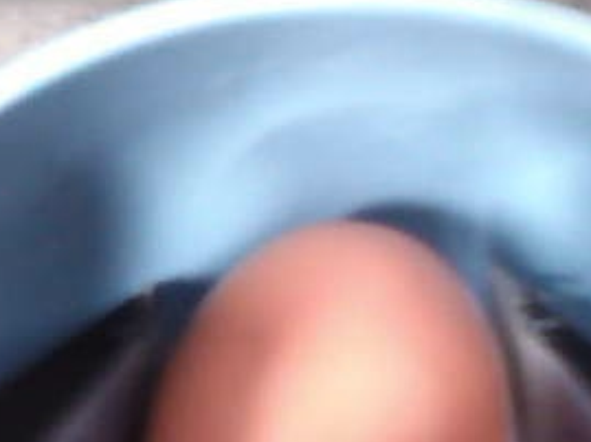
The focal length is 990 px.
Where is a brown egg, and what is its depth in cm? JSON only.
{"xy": [328, 432], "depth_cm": 10.2}
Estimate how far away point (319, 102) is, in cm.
11.4
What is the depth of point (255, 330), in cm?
11.0
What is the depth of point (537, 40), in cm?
9.4
